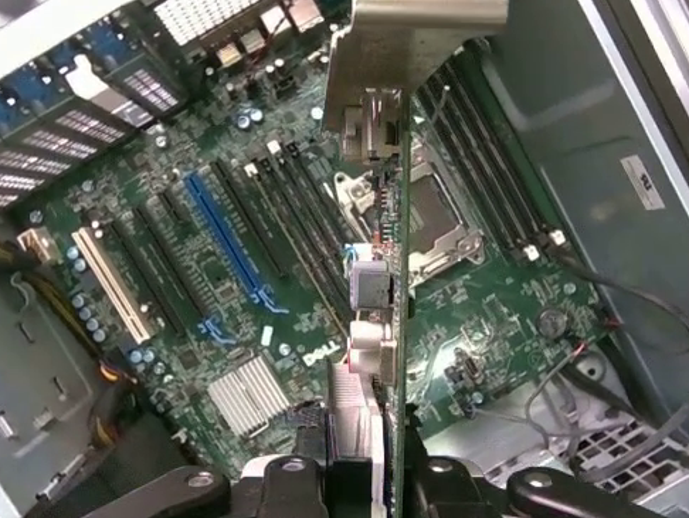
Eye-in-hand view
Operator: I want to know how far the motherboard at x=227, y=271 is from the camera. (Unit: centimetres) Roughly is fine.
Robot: ~38 centimetres
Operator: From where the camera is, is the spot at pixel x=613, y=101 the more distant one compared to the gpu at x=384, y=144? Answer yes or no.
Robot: yes
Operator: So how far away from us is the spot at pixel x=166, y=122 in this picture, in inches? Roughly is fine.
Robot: ~15 inches
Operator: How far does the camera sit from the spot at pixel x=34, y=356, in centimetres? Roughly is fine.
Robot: ~32 centimetres
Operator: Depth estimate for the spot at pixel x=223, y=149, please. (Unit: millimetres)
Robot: ~377 millimetres
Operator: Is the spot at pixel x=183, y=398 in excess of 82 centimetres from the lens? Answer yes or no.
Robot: no
